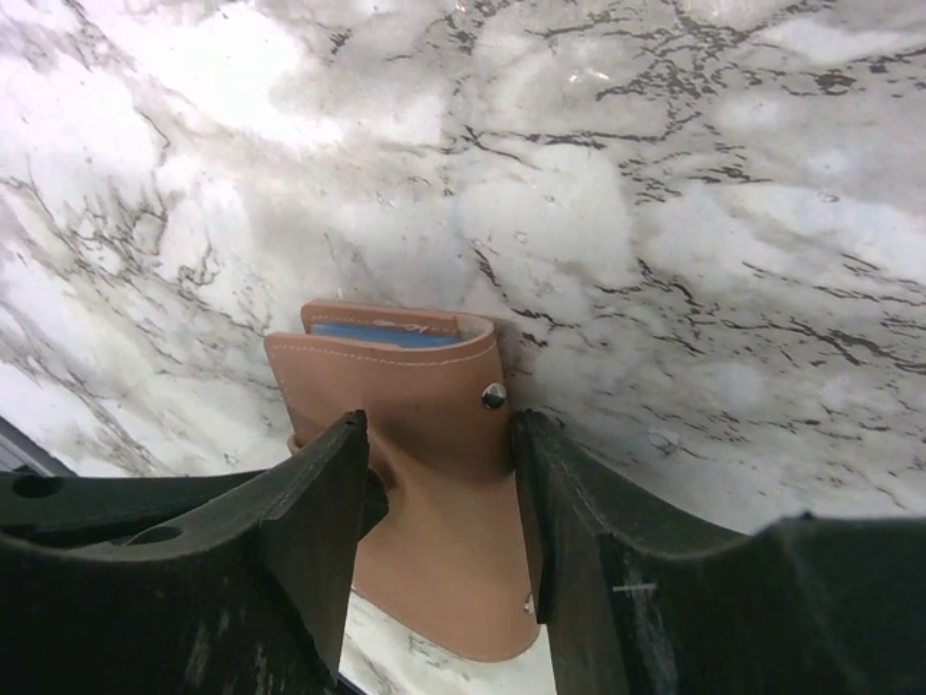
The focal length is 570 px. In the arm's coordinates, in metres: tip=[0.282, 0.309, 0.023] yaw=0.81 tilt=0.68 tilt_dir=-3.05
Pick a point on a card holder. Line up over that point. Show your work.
Card holder: pixel (420, 420)
Where the gripper would land: (445, 425)
Error right in the picture ≈ 0.000 m
Error up in the picture ≈ 0.007 m
Picture right, in the arm's axes = (cos(yaw), sin(yaw)) = (cos(0.81), sin(0.81)) = (0.689, 0.724)
Picture up, in the arm's axes = (-sin(yaw), cos(yaw)) = (-0.724, 0.689)
Move = error right · picture right + error up · picture up = 0.000 · (0.689, 0.724) + 0.007 · (-0.724, 0.689) = (-0.005, 0.005) m
New position = tip + move = (0.282, 0.309) + (-0.005, 0.005) = (0.277, 0.314) m
Distance to move = √((-0.005)² + 0.005²) = 0.007 m
Lined up before moving (within 0.02 m)? 0.007 < 0.02, so yes
